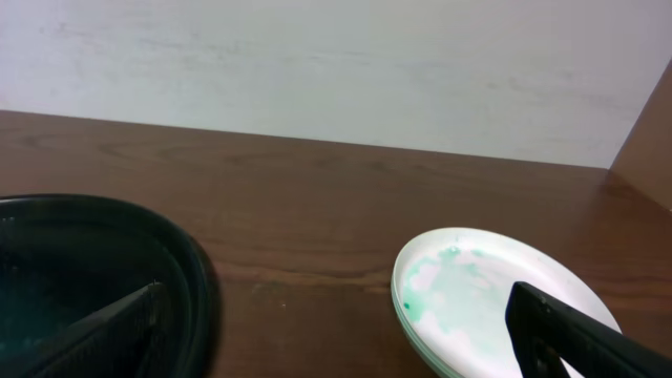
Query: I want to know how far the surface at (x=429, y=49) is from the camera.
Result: Around 546 mm
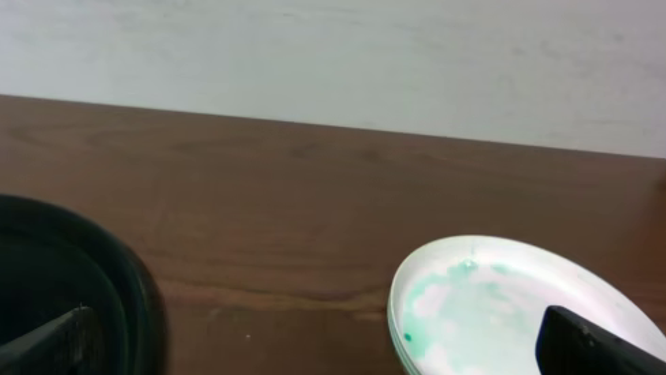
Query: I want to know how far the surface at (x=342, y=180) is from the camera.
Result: Around 492 mm
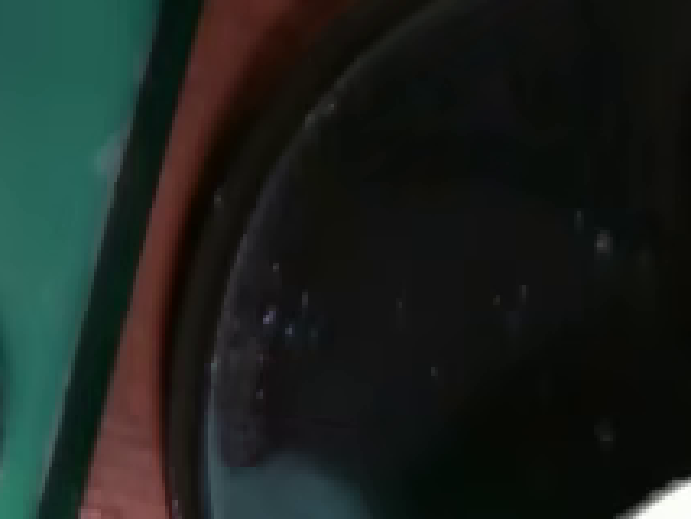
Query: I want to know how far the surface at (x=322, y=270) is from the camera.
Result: Around 331 mm
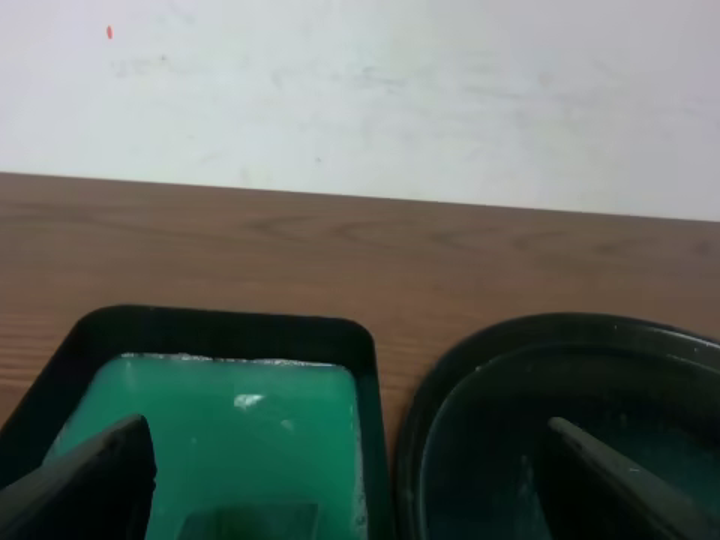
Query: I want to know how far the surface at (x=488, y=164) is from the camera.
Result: Around 611 mm
